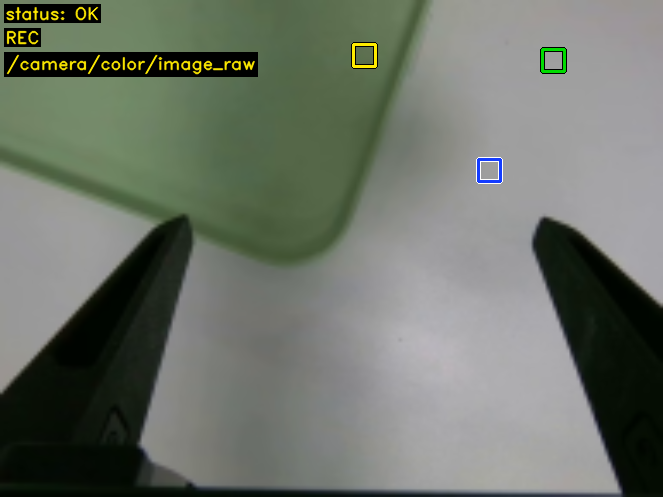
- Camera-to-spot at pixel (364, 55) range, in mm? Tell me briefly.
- 222 millimeters.
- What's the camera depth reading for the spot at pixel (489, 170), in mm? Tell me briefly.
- Its depth is about 228 millimeters.
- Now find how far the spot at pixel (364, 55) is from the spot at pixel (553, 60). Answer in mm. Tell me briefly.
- That's roughly 92 millimeters.
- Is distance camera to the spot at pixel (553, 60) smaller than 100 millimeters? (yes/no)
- no
